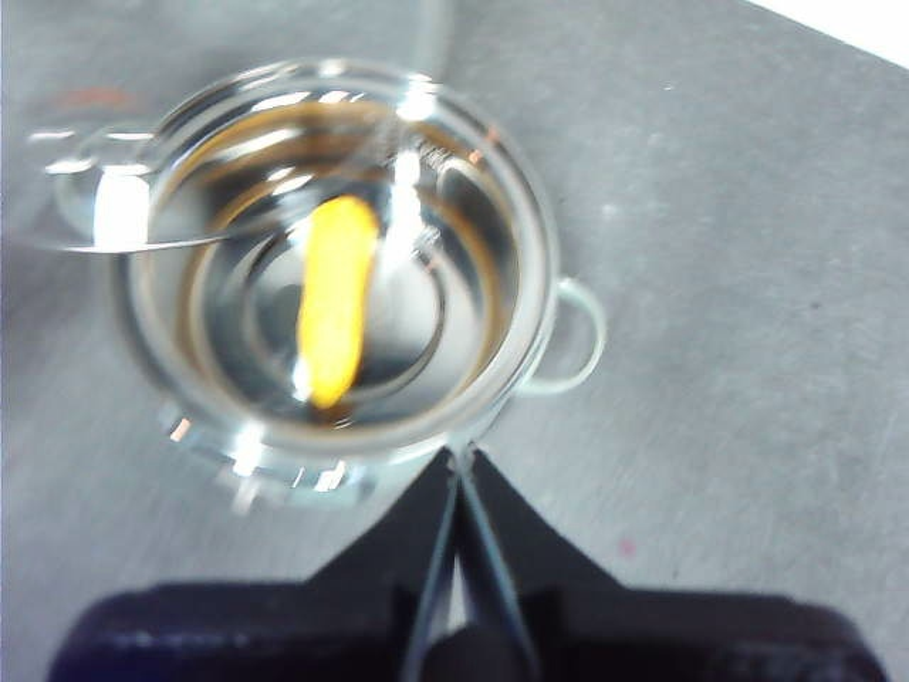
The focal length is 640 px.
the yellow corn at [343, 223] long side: 13.3 centimetres.
